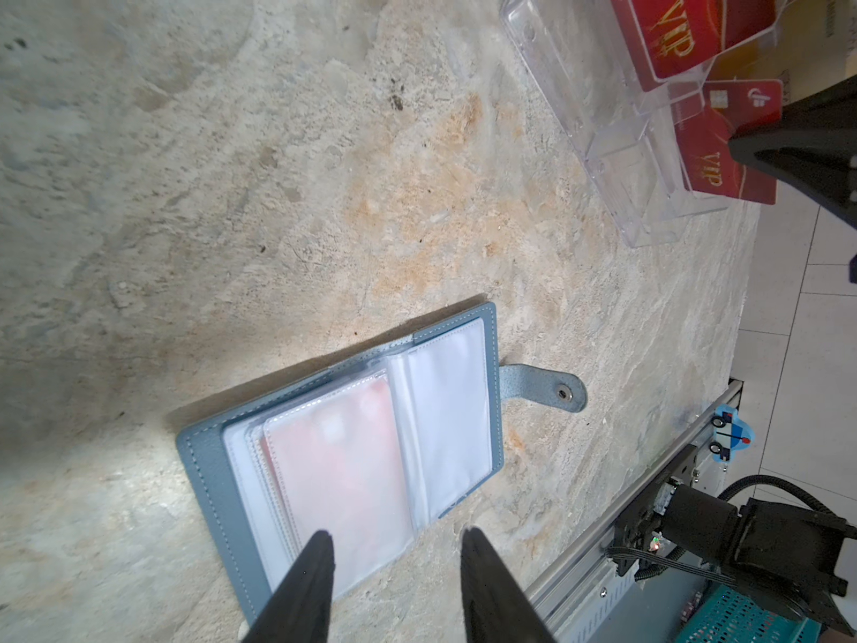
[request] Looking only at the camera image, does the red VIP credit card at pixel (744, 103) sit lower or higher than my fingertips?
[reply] Higher.
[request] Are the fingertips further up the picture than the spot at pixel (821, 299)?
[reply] Nope.
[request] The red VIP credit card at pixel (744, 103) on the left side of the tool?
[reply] Nope.
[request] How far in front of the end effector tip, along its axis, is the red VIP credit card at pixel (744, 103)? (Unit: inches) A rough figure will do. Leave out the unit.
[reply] 6
